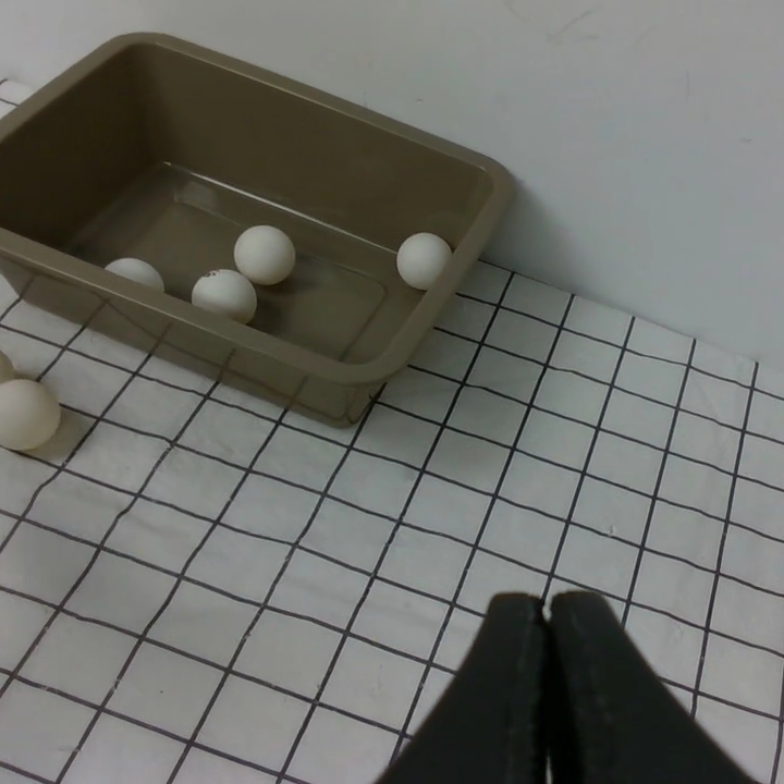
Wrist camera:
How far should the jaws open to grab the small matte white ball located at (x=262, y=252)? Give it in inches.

1.6 inches

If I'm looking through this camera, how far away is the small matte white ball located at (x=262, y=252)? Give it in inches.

25.9 inches

